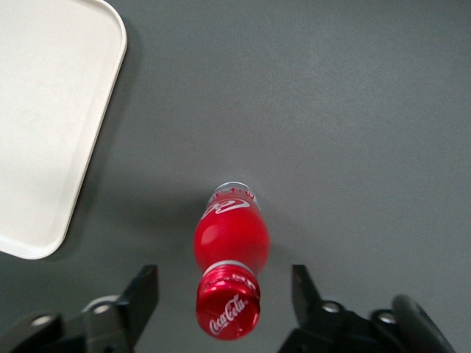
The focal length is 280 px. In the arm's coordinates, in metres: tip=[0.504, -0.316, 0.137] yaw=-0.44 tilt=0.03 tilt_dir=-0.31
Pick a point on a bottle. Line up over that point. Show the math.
Bottle: at (230, 237)
Where the gripper would land: (221, 274)
Gap right in the picture ≈ 0.005 m
Gap up in the picture ≈ 0.024 m
Picture right, in the arm's axes = (cos(yaw), sin(yaw)) = (cos(-0.44), sin(-0.44)) = (0.905, -0.426)
Picture up, in the arm's axes = (-sin(yaw), cos(yaw)) = (0.426, 0.905)
Move = gap right * picture right + gap up * picture up = 0.005 * (0.905, -0.426) + 0.024 * (0.426, 0.905) = (0.015, 0.020) m
New position = tip + move = (0.504, -0.316) + (0.015, 0.020) = (0.519, -0.296) m
Length of the move = sqrt(0.015^2 + 0.020^2) = 0.025 m
Already lined up (within 0.02 m)? 0.025 >= 0.02, so no
